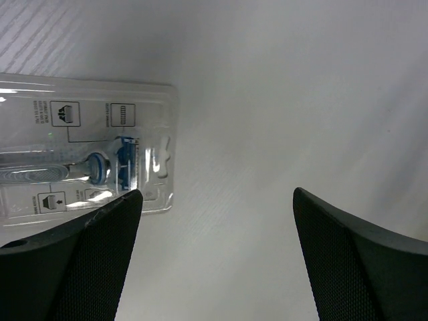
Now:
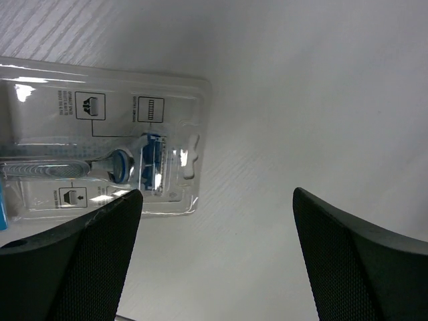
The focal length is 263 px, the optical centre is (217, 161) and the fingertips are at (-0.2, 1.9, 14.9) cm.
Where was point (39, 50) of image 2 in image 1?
[14, 64]
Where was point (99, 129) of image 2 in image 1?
[75, 135]
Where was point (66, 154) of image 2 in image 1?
[44, 160]
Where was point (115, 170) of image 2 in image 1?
[92, 172]
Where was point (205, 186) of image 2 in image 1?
[179, 184]
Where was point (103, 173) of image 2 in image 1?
[81, 176]
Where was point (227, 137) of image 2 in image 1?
[196, 137]
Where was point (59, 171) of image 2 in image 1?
[39, 175]
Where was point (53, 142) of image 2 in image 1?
[30, 150]
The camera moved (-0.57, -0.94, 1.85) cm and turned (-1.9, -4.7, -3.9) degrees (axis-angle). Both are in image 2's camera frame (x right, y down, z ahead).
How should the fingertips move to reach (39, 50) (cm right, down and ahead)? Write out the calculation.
In image 1: (14, 64)
Lens distortion: small
With the camera's turn undone = (14, 64) rotated by (1.9, 4.7, 3.9) degrees = (51, 47)
Shift in x = 51 - 39 = 12 px
Pixels from centre = 51 - 217 = -166 px
Depth = (focal length * move right - pixels from centre * move ahead) / shift = (263 * (-0.57) - (-166) * 1.85) / 12 = (-149.91 - (-307.1)) / 12 = 157.19 / 12 = 13.1 cm
Right of the camera ≈ -9.0 cm
Down from the camera ≈ -5.6 cm
From the fingertips = (right, down, depth) - fingertips = (-9.0, -5.6, 13.1) - (-0.2, 1.9, 14.9) = (-8.8, -7.5, -1.8) cm
If I closed now, would that point be between the fingertips? no
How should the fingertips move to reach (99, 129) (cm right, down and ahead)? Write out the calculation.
In image 1: (75, 135)
Lens distortion: small
With the camera's turn undone = (75, 135) rotated by (1.9, 4.7, 3.9) degrees = (103, 119)
Shift in y = 119 - 129 = -10 px
Pixels from centre = 119 - 161 = -42 px
Depth = (focal length * move down - pixels from centre * move ahead) / shift = (263 * (-0.94) - (-42) * 1.85) / (-10) = (-247.22 - (-77.7)) / (-10) = -169.52 / (-10) = 17.0 cm
Right of the camera = (x - centre x) * depth / focal length = (99 - 217) * 17.0 / 263 = -7.6 cm
Down from the camera = (y - centre y) * depth / focal length = (129 - 161) * 17.0 / 263 = -2.1 cm
From the fingertips = (right, down, depth) - fingertips = (-7.6, -2.1, 17.0) - (-0.2, 1.9, 14.9) = (-7.4, -4.0, 2.1) cm
If I closed now, would that point be between the fingertips? no
